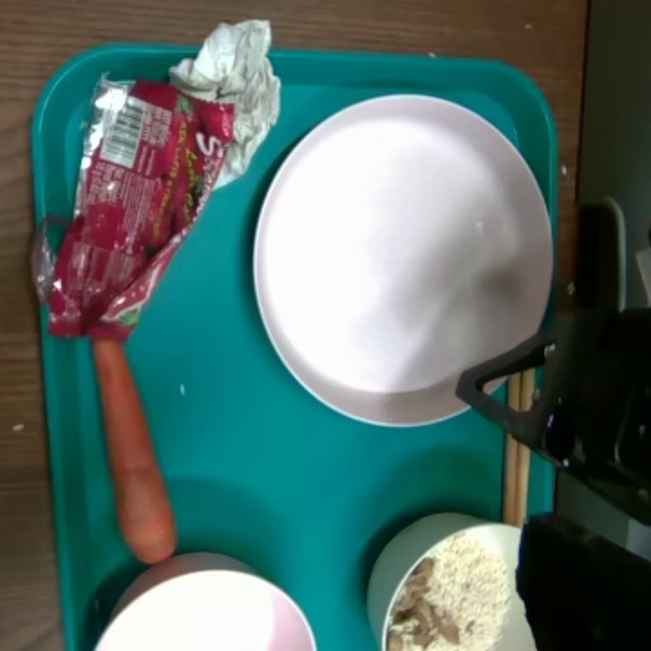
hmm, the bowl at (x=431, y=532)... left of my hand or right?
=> right
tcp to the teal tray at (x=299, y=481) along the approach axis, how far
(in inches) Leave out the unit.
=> 8.0
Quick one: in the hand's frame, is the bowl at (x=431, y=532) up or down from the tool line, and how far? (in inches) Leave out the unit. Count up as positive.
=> -7.3
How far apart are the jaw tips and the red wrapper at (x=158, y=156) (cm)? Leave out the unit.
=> 23.4
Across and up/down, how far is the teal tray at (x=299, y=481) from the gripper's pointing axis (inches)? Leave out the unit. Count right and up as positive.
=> (+1.3, -6.5)
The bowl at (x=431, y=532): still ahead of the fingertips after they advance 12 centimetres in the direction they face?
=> Yes.
